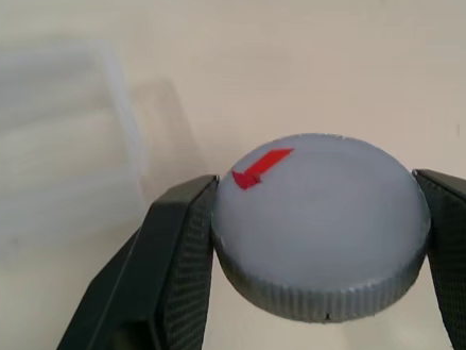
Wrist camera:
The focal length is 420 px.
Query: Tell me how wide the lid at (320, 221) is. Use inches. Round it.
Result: 2 in
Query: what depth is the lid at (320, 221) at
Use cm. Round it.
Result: 9 cm
